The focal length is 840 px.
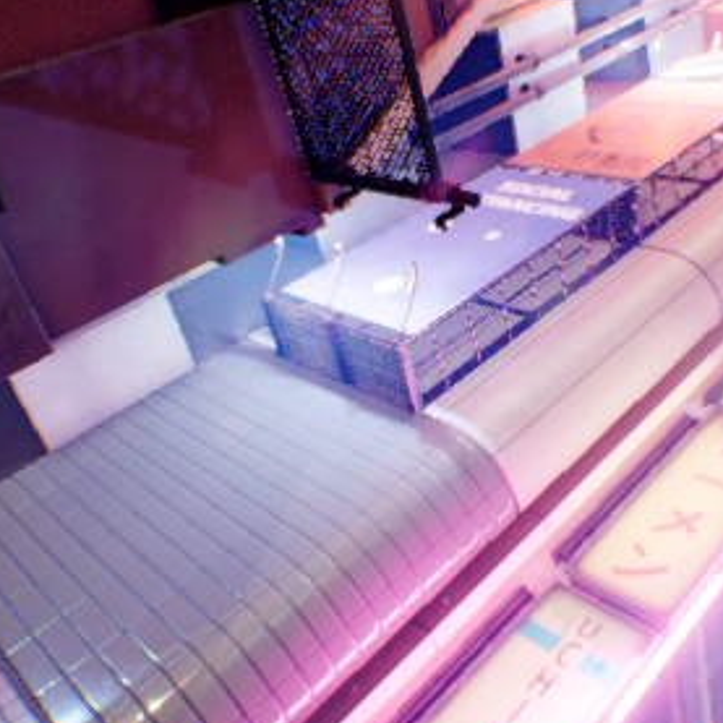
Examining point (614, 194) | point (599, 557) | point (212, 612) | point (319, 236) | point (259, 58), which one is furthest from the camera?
point (319, 236)

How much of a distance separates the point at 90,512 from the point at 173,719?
3.11 m

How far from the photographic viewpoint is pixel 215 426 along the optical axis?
34.7ft

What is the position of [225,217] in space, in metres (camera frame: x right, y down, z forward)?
(-0.79, -0.88, 5.13)

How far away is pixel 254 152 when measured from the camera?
5.13 metres

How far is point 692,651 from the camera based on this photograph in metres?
12.7

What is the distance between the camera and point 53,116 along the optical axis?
439 cm

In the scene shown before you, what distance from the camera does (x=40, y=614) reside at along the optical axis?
8.58 m

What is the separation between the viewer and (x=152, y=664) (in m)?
7.62

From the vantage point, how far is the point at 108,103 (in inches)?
179

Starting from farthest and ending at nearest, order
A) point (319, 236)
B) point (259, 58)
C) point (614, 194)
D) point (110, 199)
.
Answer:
1. point (319, 236)
2. point (614, 194)
3. point (259, 58)
4. point (110, 199)

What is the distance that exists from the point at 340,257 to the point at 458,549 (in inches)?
147

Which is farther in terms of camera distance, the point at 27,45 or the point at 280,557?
the point at 280,557

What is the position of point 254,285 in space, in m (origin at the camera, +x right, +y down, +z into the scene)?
(-1.66, -1.27, 13.88)

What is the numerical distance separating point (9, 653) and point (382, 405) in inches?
170

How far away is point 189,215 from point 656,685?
12950mm

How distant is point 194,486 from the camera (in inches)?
379

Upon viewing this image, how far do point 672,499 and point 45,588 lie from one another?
6.82 metres

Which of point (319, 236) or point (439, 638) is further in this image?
point (319, 236)

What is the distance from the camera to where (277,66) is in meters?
4.96

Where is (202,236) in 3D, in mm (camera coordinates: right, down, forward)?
(-910, -756, 5074)

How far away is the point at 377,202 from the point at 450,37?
16.2 ft

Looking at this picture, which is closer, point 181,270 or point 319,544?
point 181,270
